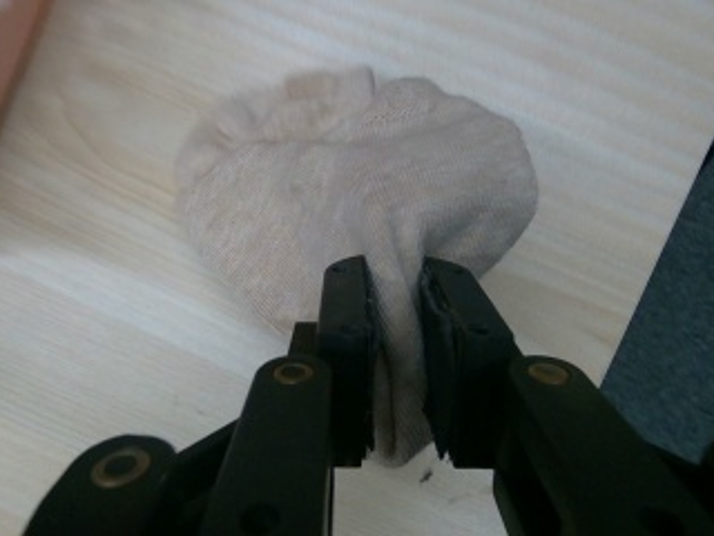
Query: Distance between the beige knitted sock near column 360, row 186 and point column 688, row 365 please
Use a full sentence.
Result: Taking depth into account, the beige knitted sock near column 360, row 186 and point column 688, row 365 are 35.5 in apart.
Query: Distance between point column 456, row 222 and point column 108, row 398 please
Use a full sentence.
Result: Taking depth into account, point column 456, row 222 and point column 108, row 398 are 5.4 in apart.
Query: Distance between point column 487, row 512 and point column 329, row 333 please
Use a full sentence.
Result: Taking depth into account, point column 487, row 512 and point column 329, row 333 are 5.1 in apart.
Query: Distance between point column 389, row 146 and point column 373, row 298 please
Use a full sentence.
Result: Taking depth into account, point column 389, row 146 and point column 373, row 298 are 1.8 in apart.
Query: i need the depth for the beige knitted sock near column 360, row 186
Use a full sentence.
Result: Relative to the camera, the beige knitted sock near column 360, row 186 sits at a depth of 4.7 in.
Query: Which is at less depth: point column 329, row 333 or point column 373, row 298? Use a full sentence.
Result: Of point column 329, row 333 and point column 373, row 298, the camera is closer to point column 329, row 333.
